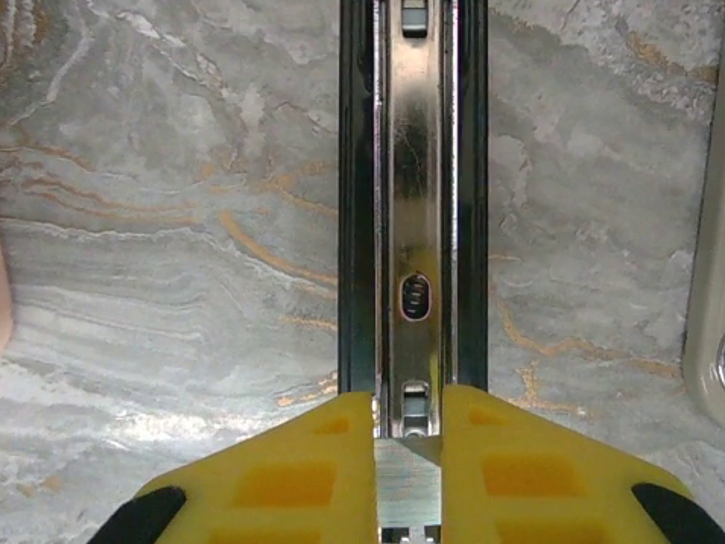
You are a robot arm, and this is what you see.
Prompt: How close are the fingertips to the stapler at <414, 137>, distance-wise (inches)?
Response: 2.0 inches

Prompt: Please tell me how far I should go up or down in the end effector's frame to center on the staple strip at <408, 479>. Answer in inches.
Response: 0.9 inches down

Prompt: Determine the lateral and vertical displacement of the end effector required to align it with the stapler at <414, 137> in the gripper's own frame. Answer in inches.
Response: 0.1 inches right / 1.3 inches up

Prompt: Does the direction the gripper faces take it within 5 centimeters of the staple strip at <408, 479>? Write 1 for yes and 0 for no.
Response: 1

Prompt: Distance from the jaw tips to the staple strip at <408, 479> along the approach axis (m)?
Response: 0.008 meters

